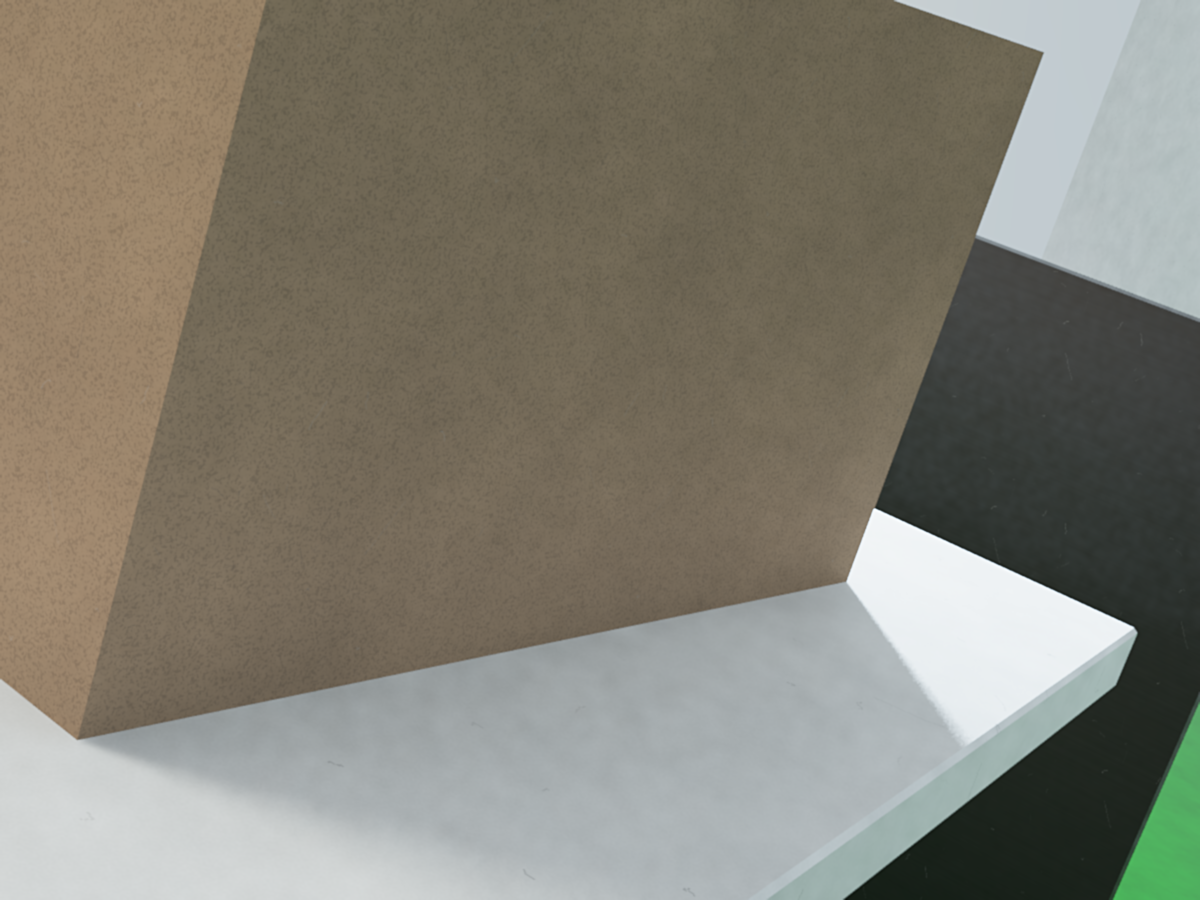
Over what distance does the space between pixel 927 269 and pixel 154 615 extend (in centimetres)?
35.1

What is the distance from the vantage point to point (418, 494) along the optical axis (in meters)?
0.495

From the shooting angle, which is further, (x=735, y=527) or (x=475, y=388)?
(x=735, y=527)

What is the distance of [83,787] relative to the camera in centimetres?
41.2

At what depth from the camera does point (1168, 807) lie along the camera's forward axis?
2.366 m

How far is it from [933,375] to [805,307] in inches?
18.57

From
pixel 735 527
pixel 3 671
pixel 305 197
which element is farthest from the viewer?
pixel 735 527

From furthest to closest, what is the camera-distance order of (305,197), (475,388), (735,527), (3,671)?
(735,527) → (475,388) → (3,671) → (305,197)

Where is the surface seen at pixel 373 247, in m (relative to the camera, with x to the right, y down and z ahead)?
(-0.055, -0.049, 0.441)

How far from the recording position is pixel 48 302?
0.431 m

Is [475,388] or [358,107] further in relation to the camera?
[475,388]

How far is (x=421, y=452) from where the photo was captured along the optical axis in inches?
19.22

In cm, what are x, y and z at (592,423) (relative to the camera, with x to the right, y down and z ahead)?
(-0.2, -0.8, 54.6)

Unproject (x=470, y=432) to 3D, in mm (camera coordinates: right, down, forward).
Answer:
(-36, -5, 501)

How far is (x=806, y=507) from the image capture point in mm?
682

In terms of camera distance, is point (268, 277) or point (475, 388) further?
point (475, 388)

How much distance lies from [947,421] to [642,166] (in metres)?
0.594

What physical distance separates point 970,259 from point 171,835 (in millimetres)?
747

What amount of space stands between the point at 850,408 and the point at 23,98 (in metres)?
0.341

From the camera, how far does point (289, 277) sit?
42.3cm

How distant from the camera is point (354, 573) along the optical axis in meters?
0.487

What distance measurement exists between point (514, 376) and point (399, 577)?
0.210 ft

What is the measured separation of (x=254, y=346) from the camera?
42.3cm
